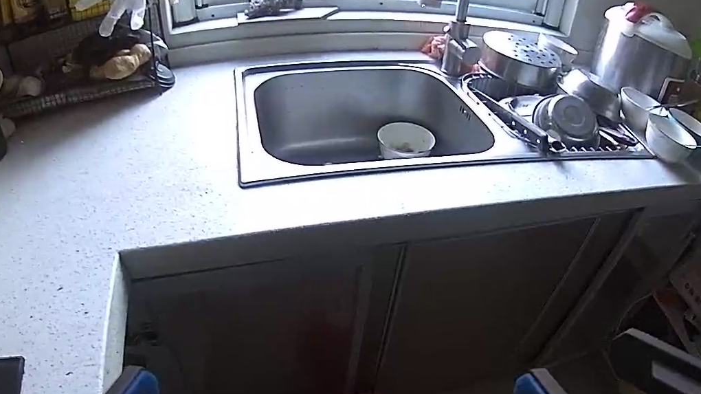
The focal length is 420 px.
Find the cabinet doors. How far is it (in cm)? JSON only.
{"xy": [382, 308], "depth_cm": 64.8}
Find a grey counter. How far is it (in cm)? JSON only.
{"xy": [66, 212], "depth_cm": 46.7}
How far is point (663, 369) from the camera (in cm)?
8.9
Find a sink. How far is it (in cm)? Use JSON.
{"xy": [373, 119], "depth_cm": 88.4}
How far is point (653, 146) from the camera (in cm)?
61.8
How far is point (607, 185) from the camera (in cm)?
54.5
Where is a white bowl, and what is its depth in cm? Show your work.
Location: (406, 139)
Edge pixels: (378, 141), (435, 138)
Span in pixels = √((435 − 378)² + (141 − 138)²) = 57 px
True span ≈ 12.2 cm
Depth = focal length × true span ÷ span in pixels = 420 × 12.2 ÷ 57 = 89.9 cm
